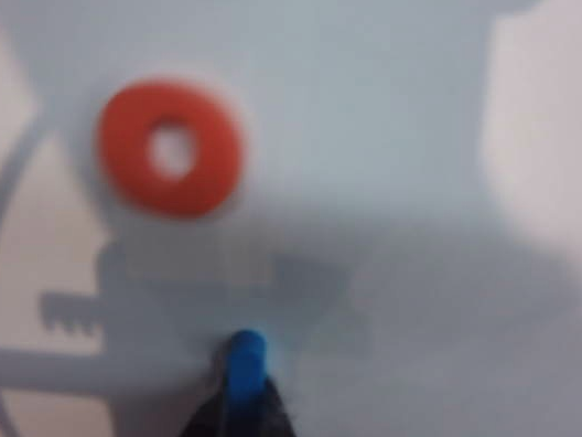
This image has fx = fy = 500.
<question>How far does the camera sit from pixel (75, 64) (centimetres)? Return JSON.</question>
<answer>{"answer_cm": 8.0}</answer>
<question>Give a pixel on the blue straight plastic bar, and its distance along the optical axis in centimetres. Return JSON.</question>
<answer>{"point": [245, 361], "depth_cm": 8.7}</answer>
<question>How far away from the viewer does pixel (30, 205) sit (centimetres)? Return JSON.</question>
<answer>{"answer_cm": 8.9}</answer>
